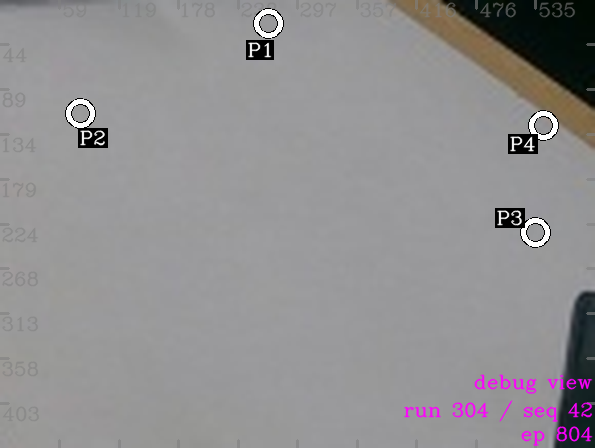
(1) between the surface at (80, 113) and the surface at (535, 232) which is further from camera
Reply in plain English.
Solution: Farther: the surface at (535, 232)
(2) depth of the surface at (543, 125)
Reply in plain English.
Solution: About 434mm from the camera.
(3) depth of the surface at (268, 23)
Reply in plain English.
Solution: 411mm, roughly.
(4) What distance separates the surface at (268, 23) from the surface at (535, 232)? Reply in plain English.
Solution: Straight line: 151mm.
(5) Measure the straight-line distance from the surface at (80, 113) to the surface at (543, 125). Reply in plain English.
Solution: They're about 230mm apart.
